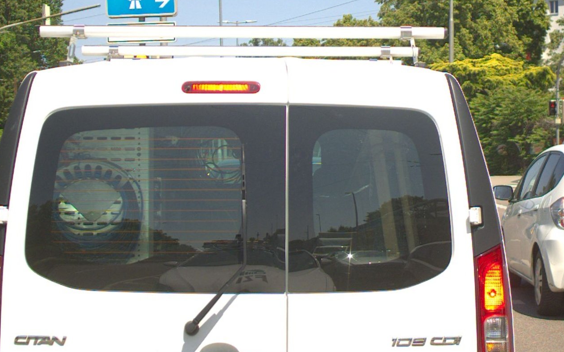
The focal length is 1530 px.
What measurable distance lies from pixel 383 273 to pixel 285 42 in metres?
0.87

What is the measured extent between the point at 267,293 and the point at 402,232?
2.14 feet

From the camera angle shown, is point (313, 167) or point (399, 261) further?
point (399, 261)

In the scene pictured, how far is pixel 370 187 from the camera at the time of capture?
4.95 meters

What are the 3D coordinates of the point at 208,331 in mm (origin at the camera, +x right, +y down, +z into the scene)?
(-208, 437, 4326)

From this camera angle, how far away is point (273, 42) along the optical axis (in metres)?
4.67

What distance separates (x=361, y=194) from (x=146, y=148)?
76 centimetres

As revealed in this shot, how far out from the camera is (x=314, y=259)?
14.3 ft

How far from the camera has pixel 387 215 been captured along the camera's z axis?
4.78 meters

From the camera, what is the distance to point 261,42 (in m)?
4.67

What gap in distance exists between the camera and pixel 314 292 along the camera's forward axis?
169 inches

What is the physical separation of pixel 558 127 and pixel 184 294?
63.2m

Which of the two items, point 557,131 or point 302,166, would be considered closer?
point 302,166

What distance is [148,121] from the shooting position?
4.47 metres

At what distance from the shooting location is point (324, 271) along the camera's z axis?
4.44 meters

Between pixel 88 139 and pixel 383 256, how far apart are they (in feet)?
3.51

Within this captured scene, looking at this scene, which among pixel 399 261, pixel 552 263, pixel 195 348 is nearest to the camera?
pixel 195 348

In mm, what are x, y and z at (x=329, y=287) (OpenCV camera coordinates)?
(138, 322, 4425)

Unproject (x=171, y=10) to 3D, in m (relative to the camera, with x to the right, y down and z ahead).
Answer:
(-1.89, -2.83, 26.27)

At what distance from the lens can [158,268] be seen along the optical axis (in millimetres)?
4495

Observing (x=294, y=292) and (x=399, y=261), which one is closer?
(x=294, y=292)

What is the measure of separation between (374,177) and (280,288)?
2.52 feet

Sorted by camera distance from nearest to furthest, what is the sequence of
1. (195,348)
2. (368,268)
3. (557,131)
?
(195,348) < (368,268) < (557,131)
